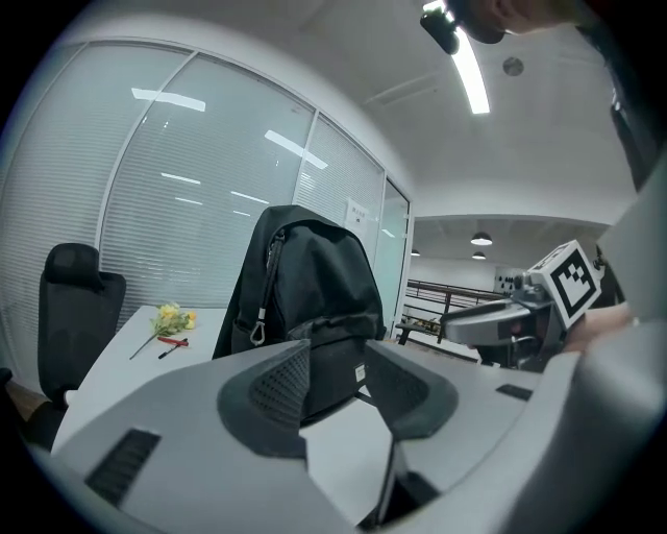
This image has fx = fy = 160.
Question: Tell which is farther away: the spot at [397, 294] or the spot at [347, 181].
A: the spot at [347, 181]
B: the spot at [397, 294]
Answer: B

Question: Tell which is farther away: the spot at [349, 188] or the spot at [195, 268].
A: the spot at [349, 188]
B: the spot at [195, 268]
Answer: A

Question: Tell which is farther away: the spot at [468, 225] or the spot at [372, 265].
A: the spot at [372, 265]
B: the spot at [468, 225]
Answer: B

